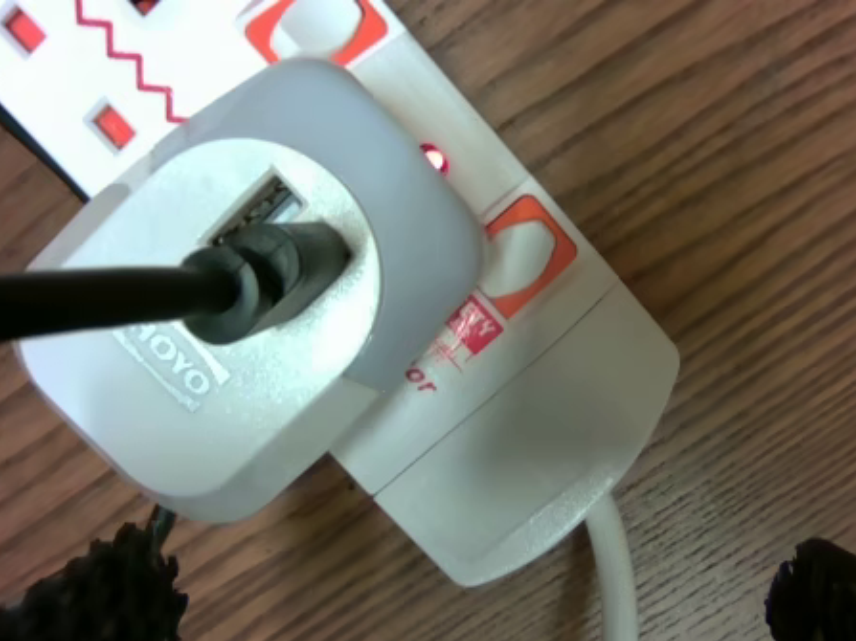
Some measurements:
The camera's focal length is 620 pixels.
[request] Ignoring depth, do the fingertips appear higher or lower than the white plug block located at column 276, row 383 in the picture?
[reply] Lower.
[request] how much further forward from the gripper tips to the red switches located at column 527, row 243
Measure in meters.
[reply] 0.042 meters.
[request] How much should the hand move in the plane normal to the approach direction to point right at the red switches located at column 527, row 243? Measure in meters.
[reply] Right 0.007 meters, then up 0.039 meters.
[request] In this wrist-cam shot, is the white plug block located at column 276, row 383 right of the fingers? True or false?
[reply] False.
